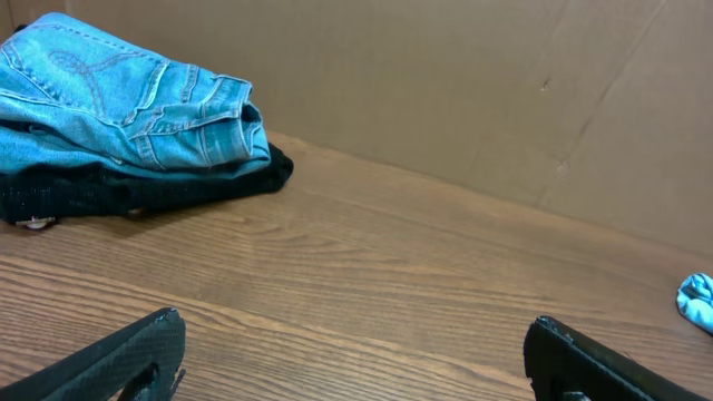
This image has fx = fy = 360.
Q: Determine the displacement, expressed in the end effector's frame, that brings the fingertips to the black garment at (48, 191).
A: left by 0.253 m, down by 0.049 m, forward by 0.195 m
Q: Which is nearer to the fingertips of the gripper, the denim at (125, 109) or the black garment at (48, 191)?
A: black garment
